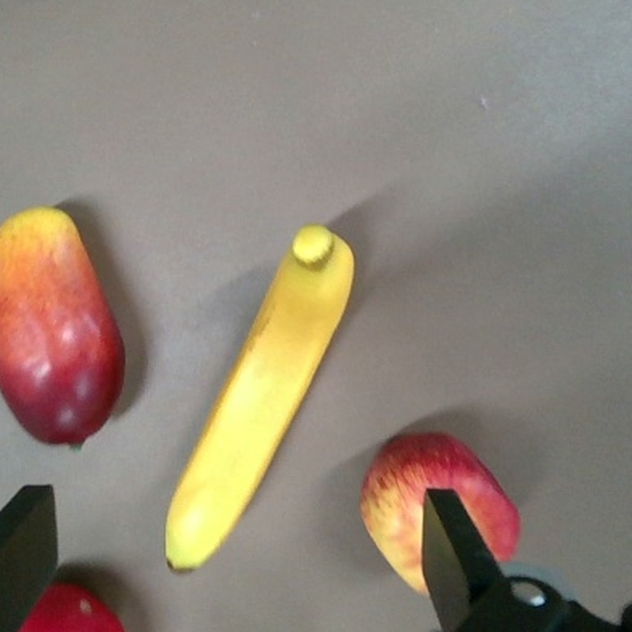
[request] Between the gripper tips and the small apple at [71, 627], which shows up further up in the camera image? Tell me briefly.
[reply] The gripper tips are further up in the camera image.
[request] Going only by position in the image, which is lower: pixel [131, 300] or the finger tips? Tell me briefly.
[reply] The finger tips are lower in the image.
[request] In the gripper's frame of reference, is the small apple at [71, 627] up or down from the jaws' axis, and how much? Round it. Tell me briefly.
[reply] Go 0.12 m down.
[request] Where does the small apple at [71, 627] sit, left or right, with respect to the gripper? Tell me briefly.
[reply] I'd say left.
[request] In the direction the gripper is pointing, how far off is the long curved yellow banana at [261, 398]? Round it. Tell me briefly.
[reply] The long curved yellow banana at [261, 398]: 0.14 m.
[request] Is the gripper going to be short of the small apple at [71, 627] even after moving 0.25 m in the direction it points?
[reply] no
